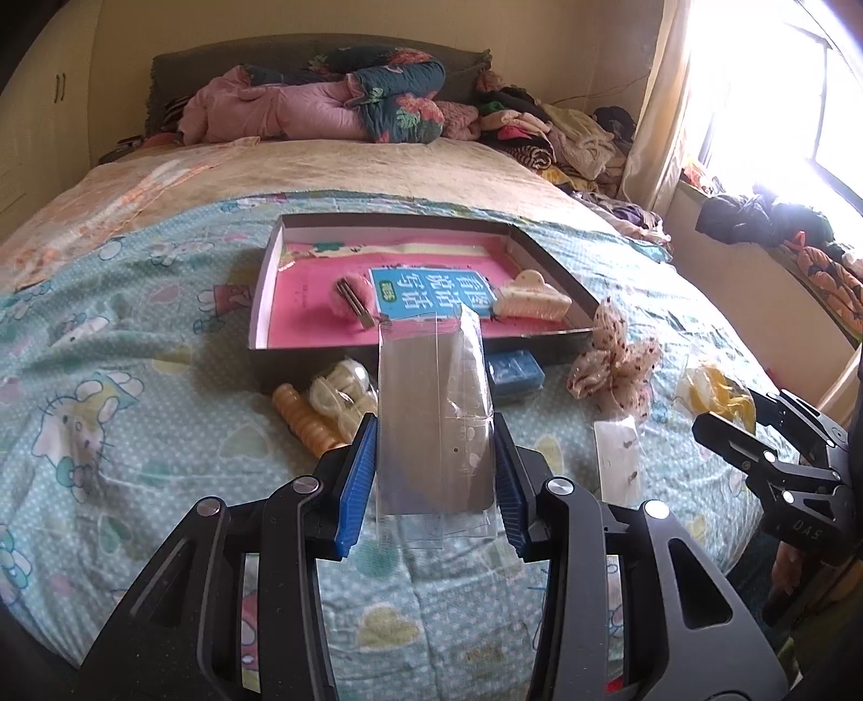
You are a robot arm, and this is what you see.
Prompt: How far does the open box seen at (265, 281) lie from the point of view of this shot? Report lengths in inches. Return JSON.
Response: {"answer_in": 9.7}

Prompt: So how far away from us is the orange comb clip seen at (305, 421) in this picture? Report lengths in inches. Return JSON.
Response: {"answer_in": 6.9}

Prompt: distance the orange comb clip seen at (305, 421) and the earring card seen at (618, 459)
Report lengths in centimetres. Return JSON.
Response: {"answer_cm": 20.5}

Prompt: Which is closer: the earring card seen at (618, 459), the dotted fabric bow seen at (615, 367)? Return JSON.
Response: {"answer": "earring card"}

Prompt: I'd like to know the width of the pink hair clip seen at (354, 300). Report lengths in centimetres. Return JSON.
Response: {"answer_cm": 3.6}

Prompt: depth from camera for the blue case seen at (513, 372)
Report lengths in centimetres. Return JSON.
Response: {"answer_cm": 22.1}

